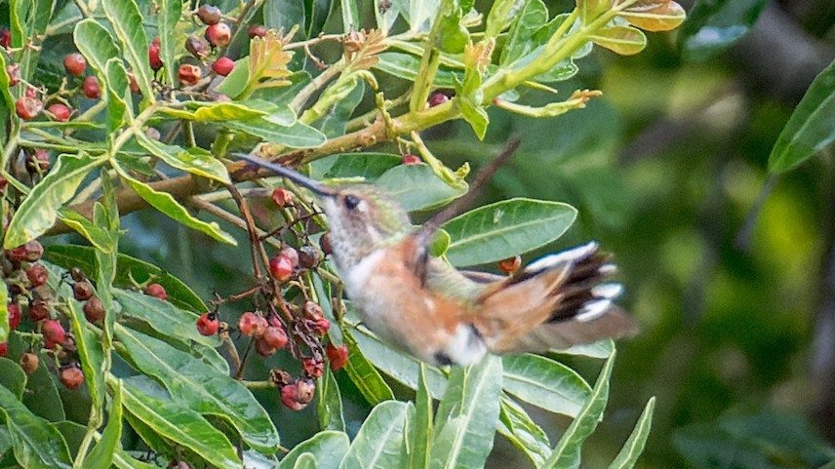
- Need to know how long the hummingbird is before moving on. Report lengths in mm. Number only.
= 84
- Report the depth value at the hummingbird. Report lengths in mm. Number only.
= 450
- Tell me how far into the scene the green leaf seen at (460, 445) sits, measured from the camera. Report lengths in mm. Number only.
= 398
